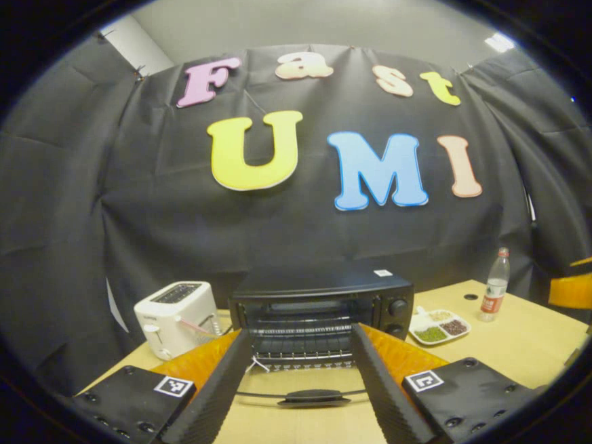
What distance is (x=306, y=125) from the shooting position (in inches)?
28.79

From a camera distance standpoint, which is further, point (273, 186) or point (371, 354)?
point (273, 186)

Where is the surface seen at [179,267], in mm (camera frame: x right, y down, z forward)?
(-425, 183, 692)

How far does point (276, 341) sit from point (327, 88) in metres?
1.02

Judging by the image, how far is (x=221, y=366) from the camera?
85mm

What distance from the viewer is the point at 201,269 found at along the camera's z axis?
695 mm

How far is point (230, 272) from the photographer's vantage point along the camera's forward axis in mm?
698

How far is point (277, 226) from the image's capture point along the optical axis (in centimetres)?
70.6

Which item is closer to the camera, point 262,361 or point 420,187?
point 262,361

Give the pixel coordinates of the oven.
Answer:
[321,304]

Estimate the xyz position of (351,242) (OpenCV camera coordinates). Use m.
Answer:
(0.187, 0.076, 0.706)

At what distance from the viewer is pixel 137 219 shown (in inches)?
26.31

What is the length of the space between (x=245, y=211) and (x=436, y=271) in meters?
0.76

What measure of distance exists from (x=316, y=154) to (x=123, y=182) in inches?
30.70

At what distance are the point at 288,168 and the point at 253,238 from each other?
28.6 cm

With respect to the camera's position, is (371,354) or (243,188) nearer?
(371,354)

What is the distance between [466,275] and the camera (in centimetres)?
68.7

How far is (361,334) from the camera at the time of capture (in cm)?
12.2
